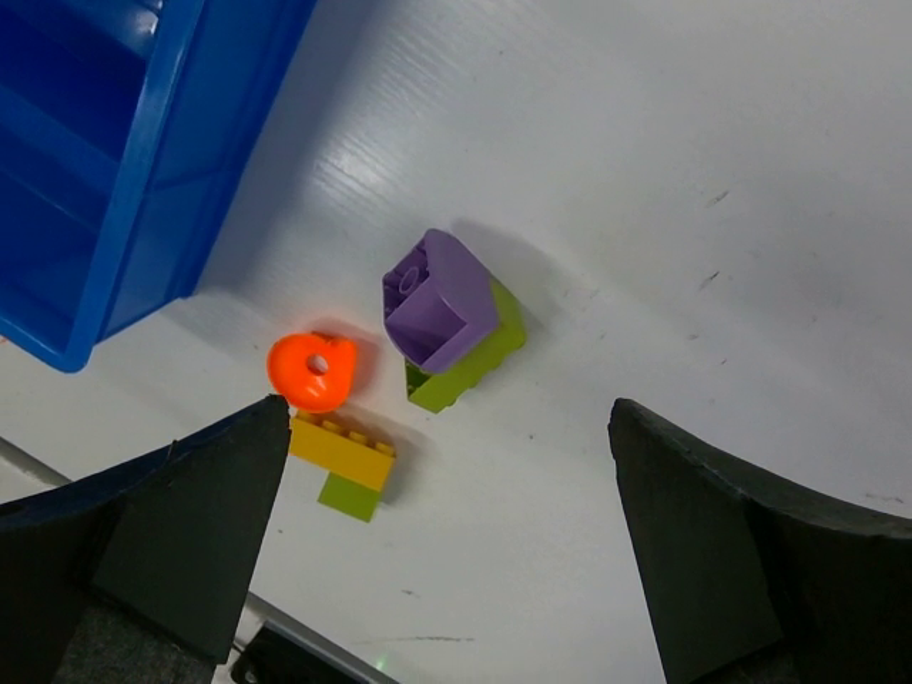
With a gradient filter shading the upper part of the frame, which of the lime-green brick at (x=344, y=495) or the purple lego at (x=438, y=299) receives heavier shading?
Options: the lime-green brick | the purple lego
the purple lego
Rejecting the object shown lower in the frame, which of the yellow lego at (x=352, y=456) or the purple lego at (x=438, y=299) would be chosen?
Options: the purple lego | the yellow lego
the purple lego
